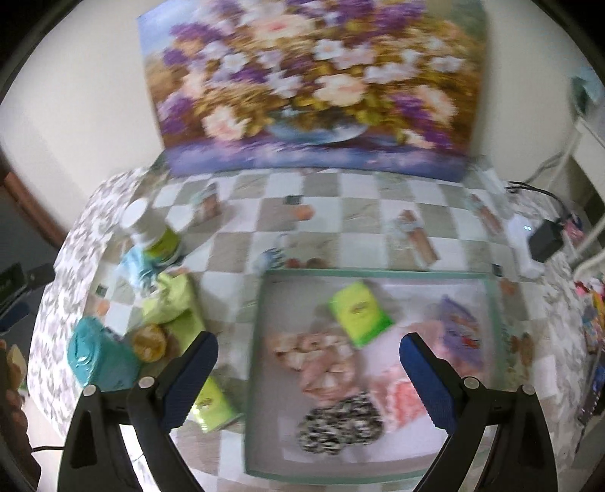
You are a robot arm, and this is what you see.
Who's farther from the camera here, the purple packet near 459,329 or the flower painting near 310,87? the flower painting
Across, is the green tissue pack near 359,314 bigger than 6 centimetres? no
distance the flower painting near 310,87 and the pink cloth near 321,363
Use centimetres. No need to be exact. Write numbers in words. thirty-eight centimetres
